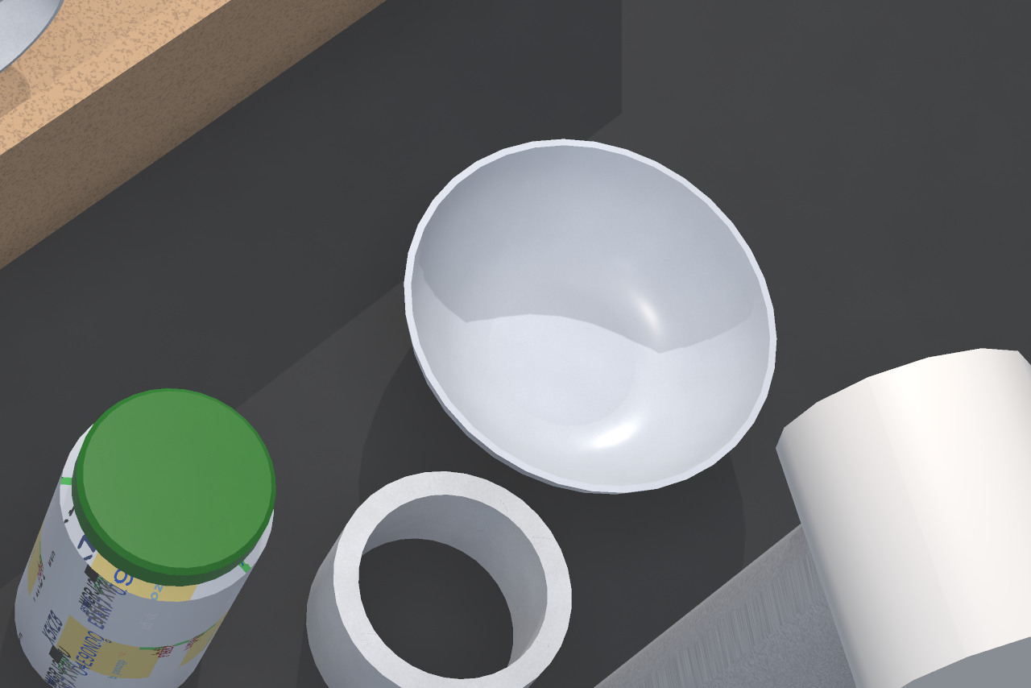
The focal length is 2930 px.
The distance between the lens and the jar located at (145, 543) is 100 cm.
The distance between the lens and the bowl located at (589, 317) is 126 cm.
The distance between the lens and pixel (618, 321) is 126 cm.
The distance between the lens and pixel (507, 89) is 130 cm.
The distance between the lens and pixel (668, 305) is 126 cm.
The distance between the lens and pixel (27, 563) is 111 cm.
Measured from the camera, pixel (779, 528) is 124 cm away.
